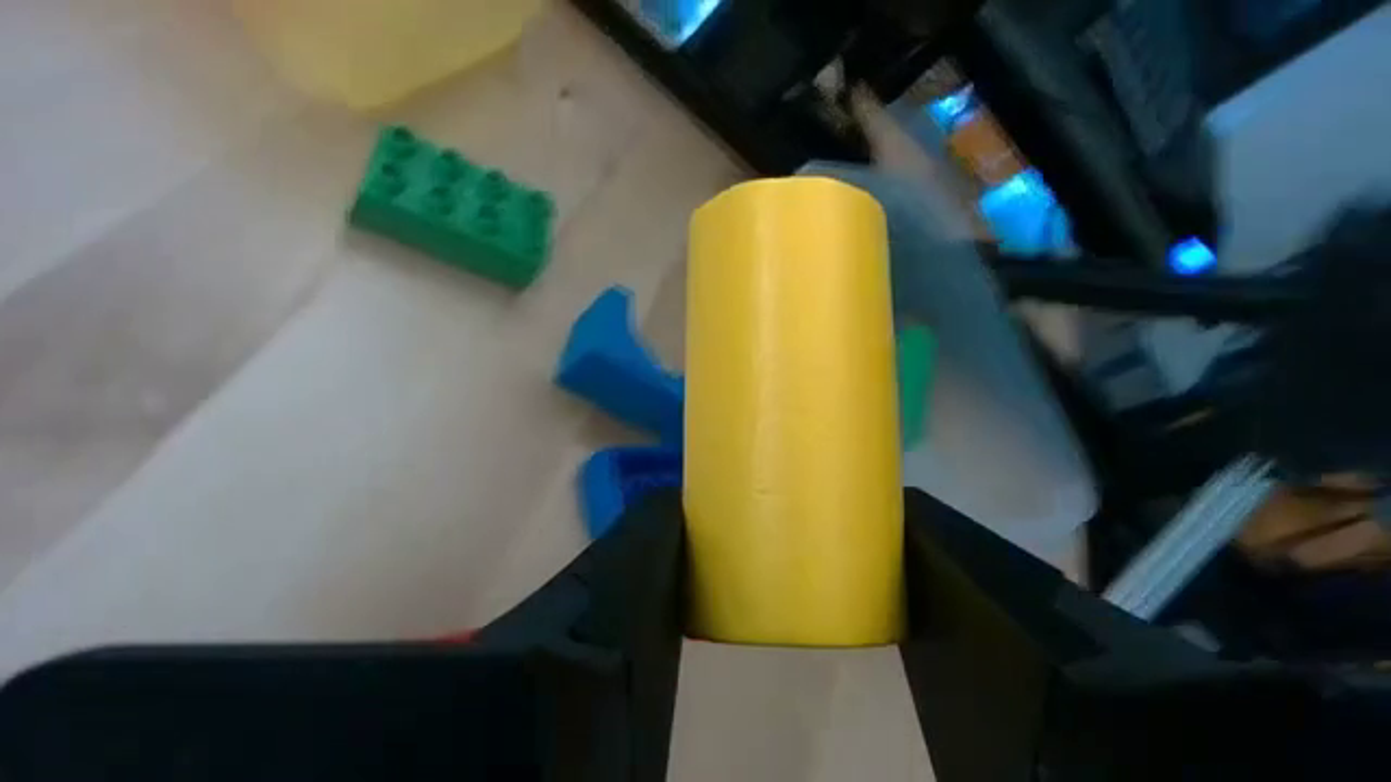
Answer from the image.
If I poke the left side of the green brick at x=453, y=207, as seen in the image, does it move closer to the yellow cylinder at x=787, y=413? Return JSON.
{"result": "yes"}
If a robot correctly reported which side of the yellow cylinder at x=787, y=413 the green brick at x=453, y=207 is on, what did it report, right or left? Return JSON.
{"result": "left"}
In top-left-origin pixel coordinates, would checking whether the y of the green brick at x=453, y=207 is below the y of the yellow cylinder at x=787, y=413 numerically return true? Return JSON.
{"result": "yes"}
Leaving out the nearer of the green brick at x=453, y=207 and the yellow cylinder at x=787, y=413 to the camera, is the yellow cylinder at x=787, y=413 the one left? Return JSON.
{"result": "no"}
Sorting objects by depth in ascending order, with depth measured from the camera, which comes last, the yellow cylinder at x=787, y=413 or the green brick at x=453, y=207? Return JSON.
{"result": "the green brick"}
